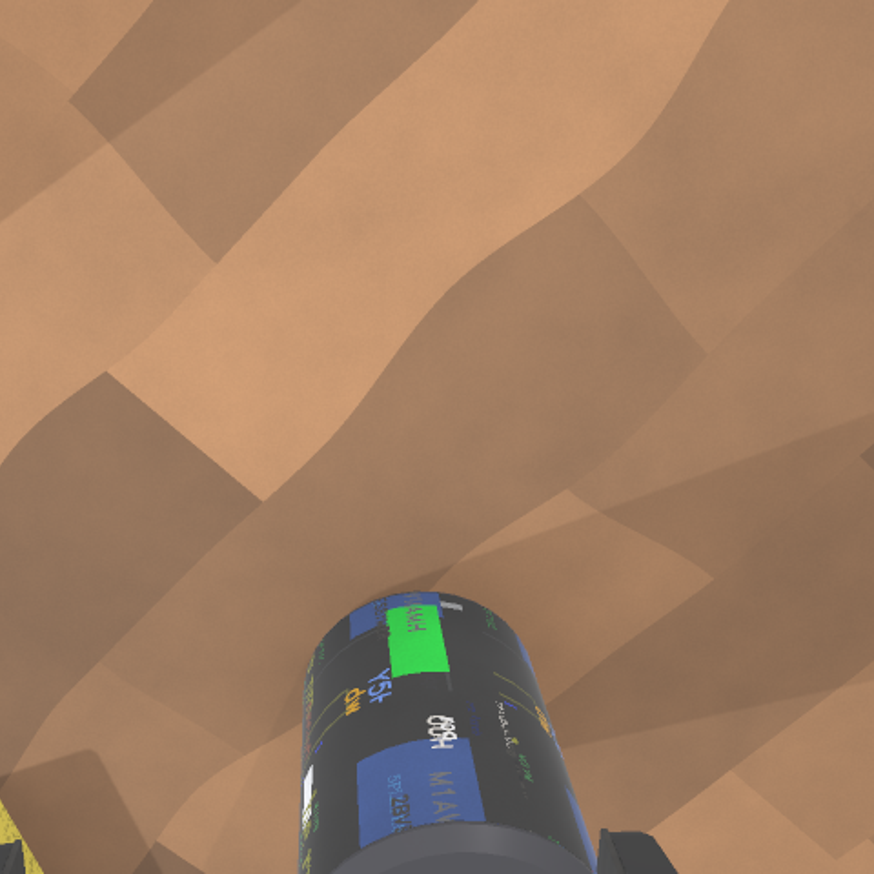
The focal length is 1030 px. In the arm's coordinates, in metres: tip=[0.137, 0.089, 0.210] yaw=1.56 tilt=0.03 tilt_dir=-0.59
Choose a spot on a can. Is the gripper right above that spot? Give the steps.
Can: pixel (432, 749)
Spot straight below the gripper: (319, 391)
Gap right in the image ≈ 0.028 m
Gap up in the image ≈ -0.064 m
Image right, in the arm's axes = (cos(yaw), sin(yaw)) = (cos(1.56), sin(1.56)) = (0.011, 1.000)
Image up, in the arm's axes = (-sin(yaw), cos(yaw)) = (-1.000, 0.011)
Move = gap right · image right + gap up · image up = 0.028 · (0.011, 1.000) + (-0.064) · (-1.000, 0.011) = (0.064, 0.027) m
Goal = tip + move = (0.137, 0.089) + (0.064, 0.027) = (0.201, 0.116) m
Length of the move = √(0.064² + 0.027²) = 0.069 m
Lined up (within 0.02 m)? 0.069 ≥ 0.02, so no
